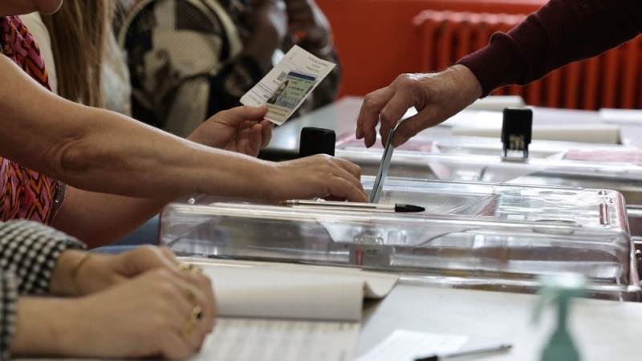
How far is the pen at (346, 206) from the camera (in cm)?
244.2
